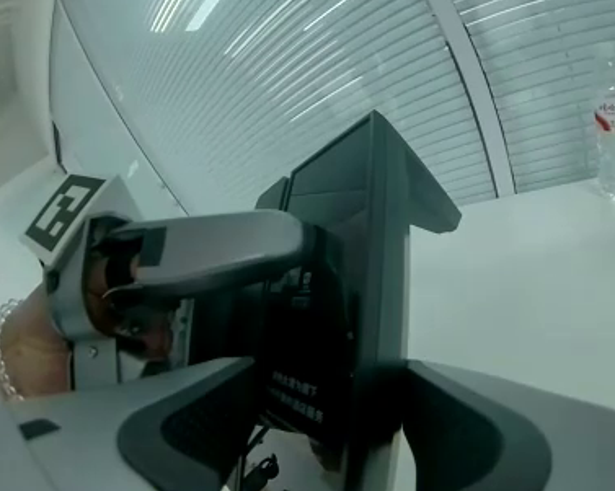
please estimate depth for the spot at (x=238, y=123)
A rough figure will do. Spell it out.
sixty-three centimetres
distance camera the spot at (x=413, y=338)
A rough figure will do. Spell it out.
twenty-nine centimetres
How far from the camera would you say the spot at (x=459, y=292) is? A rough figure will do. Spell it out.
thirty centimetres
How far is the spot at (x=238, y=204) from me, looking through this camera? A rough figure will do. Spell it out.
eighty-five centimetres
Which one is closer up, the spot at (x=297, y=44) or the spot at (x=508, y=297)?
the spot at (x=508, y=297)
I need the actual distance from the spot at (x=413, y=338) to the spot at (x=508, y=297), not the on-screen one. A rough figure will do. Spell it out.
fourteen centimetres
